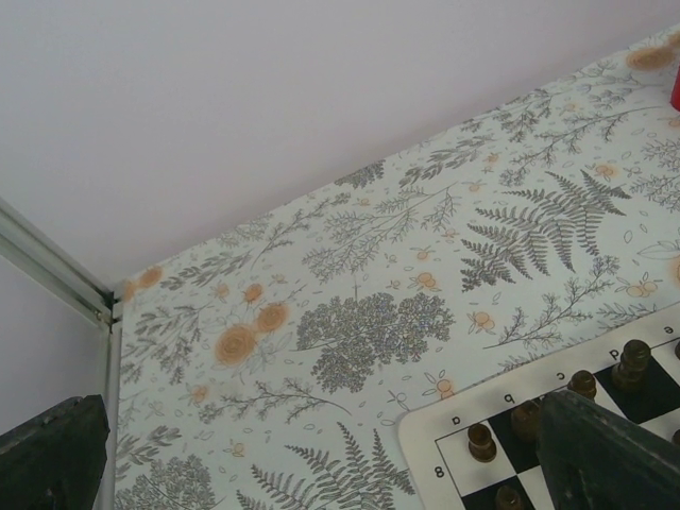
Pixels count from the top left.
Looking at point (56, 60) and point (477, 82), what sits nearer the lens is point (56, 60).
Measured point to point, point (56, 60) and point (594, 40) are 20.8 inches apart.
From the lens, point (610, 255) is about 14.1 inches away.
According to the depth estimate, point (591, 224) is 14.9 inches from the camera.
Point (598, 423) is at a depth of 3.0 inches.
